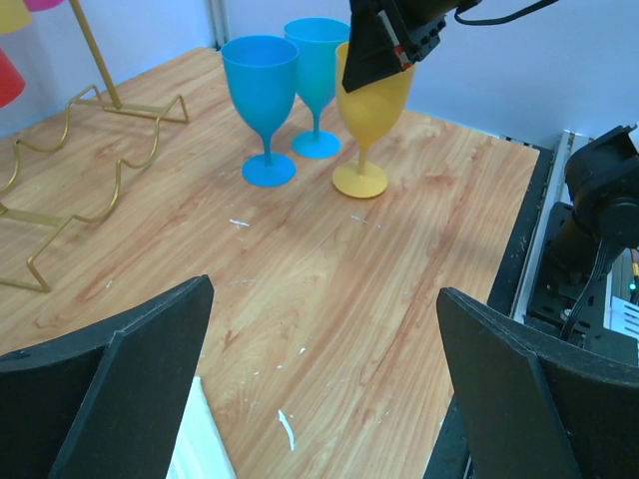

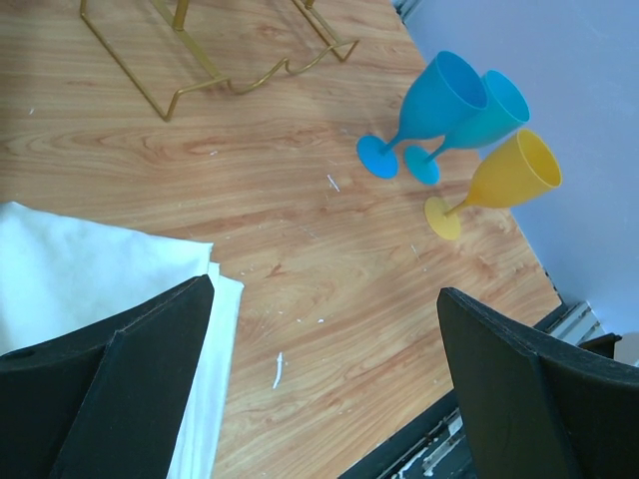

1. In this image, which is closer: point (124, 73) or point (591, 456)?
point (591, 456)
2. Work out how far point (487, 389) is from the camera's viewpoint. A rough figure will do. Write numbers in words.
ten centimetres
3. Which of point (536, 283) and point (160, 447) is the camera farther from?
point (536, 283)
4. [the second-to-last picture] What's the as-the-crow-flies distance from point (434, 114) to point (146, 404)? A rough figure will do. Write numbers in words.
seventy-five centimetres
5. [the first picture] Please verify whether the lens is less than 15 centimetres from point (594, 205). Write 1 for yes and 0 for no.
0
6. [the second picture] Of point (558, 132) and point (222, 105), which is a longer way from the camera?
point (558, 132)
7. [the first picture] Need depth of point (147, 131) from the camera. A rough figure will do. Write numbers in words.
sixty centimetres
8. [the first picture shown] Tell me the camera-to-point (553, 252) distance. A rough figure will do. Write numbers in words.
forty-four centimetres
